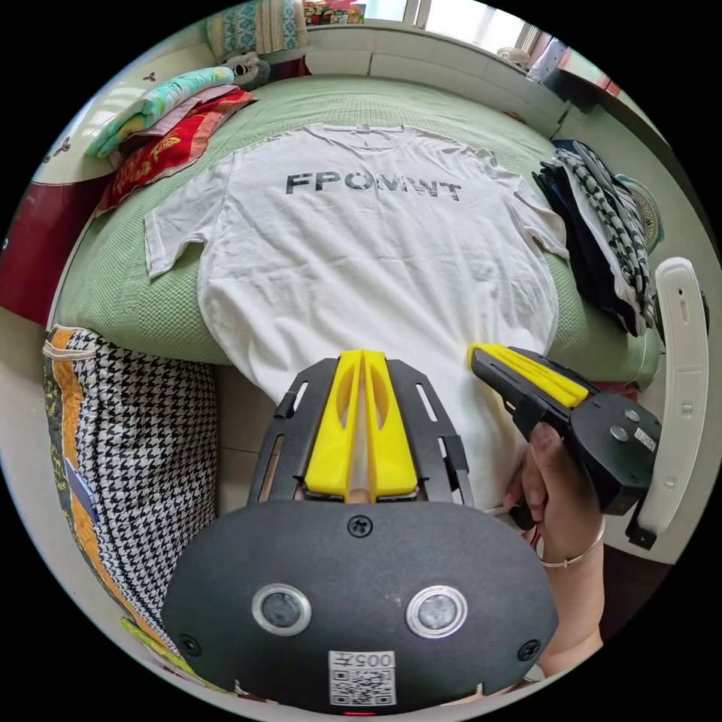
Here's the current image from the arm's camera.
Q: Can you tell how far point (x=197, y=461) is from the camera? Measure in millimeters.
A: It's 483 millimeters away.
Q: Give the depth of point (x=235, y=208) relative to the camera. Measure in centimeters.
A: Close to 23.4 centimeters.
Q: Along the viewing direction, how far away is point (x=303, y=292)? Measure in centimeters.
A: Maybe 23.7 centimeters.
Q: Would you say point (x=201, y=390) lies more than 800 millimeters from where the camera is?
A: no
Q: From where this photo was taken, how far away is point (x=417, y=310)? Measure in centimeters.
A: About 24.4 centimeters.
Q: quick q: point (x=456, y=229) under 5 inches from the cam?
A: no
